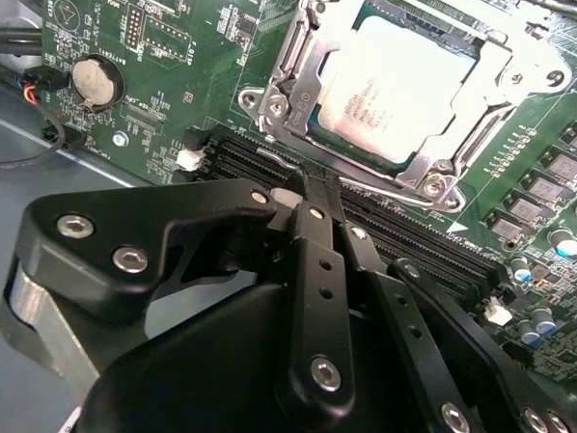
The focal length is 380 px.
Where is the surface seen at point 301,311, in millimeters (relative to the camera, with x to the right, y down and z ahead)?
(3, 18, 74)

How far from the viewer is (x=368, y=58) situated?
0.130 metres

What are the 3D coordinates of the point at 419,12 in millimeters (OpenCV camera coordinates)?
(42, -66, 122)

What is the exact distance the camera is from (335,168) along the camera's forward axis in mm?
162

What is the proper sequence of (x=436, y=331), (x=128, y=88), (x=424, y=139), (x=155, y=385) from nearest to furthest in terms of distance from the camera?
(x=155, y=385)
(x=436, y=331)
(x=424, y=139)
(x=128, y=88)

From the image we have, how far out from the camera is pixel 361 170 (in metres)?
0.156

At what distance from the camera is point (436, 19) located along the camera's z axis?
0.400 ft

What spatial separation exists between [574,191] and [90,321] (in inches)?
6.51

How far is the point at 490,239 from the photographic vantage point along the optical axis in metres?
0.164

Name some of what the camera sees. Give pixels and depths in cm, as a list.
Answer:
- lever [280,64]: 14.0 cm
- cpu [390,79]: 13.2 cm
- cover [462,138]: 13.9 cm

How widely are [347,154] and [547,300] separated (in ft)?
0.375

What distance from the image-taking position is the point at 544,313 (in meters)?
0.172

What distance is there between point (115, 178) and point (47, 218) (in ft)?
0.416

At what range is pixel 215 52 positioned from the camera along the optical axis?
0.490ft

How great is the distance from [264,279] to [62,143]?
128mm

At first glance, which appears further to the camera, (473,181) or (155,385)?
(473,181)

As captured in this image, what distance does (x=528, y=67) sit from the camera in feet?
0.406

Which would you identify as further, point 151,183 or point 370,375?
point 151,183
